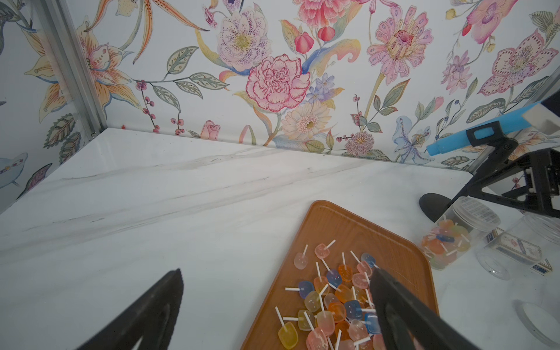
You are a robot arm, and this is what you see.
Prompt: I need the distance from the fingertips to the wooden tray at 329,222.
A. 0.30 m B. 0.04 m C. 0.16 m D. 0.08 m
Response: A

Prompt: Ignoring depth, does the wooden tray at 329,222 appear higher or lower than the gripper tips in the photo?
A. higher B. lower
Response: A

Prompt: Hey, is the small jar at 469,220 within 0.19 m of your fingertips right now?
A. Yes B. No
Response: B

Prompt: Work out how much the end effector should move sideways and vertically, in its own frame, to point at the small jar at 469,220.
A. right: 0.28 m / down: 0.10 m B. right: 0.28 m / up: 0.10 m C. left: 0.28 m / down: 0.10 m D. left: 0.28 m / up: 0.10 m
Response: A

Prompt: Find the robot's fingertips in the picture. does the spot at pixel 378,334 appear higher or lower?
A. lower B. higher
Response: A

